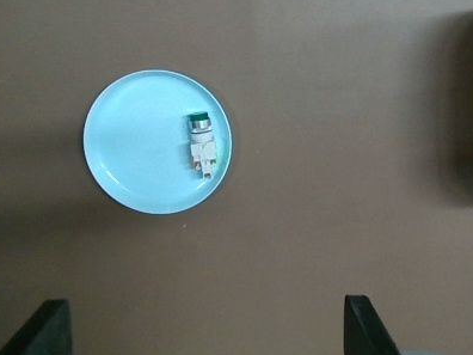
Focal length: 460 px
Prompt: How far are the gripper fingertips from the light blue plate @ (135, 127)? Roughly is fine. Reply in plain English.
Response: That's about 447 millimetres.

